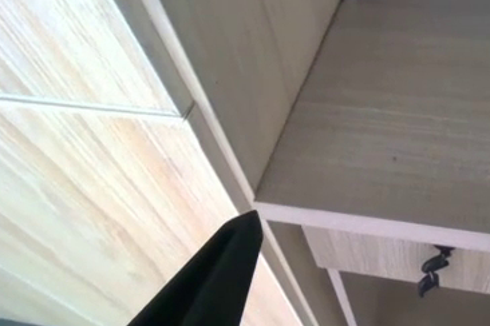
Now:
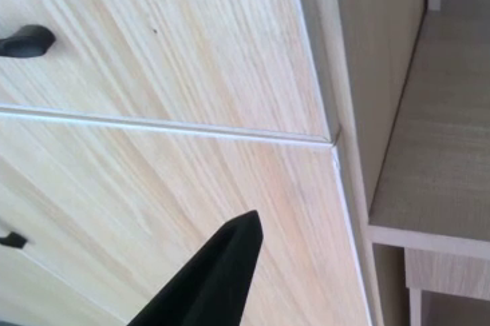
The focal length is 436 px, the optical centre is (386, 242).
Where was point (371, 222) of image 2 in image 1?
[257, 198]
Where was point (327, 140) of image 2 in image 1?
[177, 114]
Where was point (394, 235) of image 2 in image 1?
[280, 212]
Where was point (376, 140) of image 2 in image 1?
[258, 119]
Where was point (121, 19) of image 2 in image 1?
out of view
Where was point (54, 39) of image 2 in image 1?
out of view
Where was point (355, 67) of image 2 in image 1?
[197, 44]
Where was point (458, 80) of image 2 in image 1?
[361, 65]
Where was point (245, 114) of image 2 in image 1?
[97, 88]
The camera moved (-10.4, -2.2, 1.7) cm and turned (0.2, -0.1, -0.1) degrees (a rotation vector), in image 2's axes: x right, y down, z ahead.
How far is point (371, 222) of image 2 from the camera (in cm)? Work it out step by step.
Match in image 1: (257, 198)
Lens distortion: small
With the camera's turn undone = (257, 198) rotated by (-0.2, 0.1, 0.1) degrees = (258, 199)
Disparity in x = 258 − 371 = -113 px
Pixels from centre = 258 − 386 = -128 px
Depth = (focal length × move right − pixels from centre × move ahead) ÷ disparity = (436 × (-10.4) − (-128) × 1.7) ÷ (-113) = (-4534.4 − (-217.6)) ÷ (-113) = -4316.8 ÷ (-113) = 38.2 cm
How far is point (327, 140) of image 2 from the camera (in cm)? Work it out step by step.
Match in image 1: (177, 114)
Lens distortion: small
With the camera's turn undone = (177, 114) rotated by (-0.2, 0.1, 0.1) degrees = (178, 115)
Disparity in x = 178 − 327 = -149 px
Pixels from centre = 178 − 386 = -208 px
Depth = (focal length × move right − pixels from centre × move ahead) ÷ disparity = (436 × (-10.4) − (-208) × 1.7) ÷ (-149) = (-4534.4 − (-353.6)) ÷ (-149) = -4180.8 ÷ (-149) = 28.1 cm
